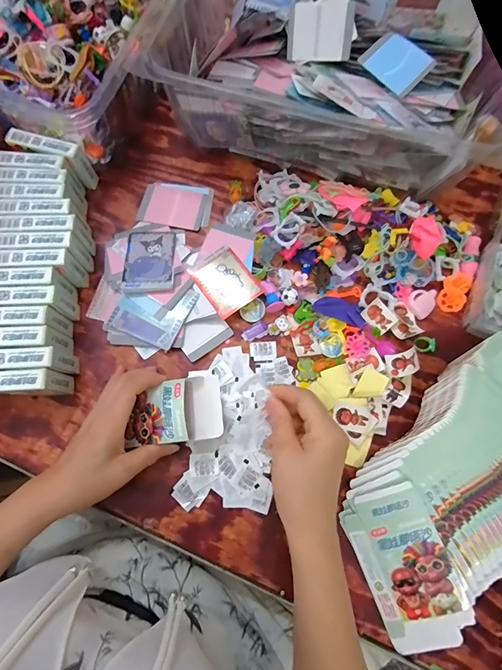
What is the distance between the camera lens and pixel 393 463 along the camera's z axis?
1.237ft

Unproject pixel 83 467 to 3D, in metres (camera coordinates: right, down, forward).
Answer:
(-0.155, 0.122, 0.332)

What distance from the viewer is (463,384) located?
1.232 ft

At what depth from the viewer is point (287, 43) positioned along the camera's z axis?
0.51 metres

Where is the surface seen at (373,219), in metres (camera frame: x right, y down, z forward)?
(0.161, -0.152, 0.470)

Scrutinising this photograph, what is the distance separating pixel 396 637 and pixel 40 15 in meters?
0.88

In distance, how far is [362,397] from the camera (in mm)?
417

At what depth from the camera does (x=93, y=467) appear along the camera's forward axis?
1.095 feet

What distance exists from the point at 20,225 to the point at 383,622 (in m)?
0.57

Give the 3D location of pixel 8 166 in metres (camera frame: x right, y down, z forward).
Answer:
(-0.296, -0.206, 0.431)

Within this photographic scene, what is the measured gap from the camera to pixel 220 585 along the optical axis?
397mm

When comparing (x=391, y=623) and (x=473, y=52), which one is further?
(x=473, y=52)

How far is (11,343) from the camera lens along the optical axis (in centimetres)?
36.7

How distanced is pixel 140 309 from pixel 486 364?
1.283 feet

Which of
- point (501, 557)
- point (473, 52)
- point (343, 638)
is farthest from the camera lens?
point (473, 52)

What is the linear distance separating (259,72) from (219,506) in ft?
1.81

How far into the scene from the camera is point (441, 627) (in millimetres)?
347

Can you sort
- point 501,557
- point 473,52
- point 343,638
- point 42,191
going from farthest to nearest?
point 473,52
point 42,191
point 501,557
point 343,638

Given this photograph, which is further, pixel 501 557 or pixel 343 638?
pixel 501 557

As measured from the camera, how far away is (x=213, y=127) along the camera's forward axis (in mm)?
476

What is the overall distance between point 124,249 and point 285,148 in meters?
0.26

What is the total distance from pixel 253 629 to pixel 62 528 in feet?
0.80

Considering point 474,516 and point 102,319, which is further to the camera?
point 102,319
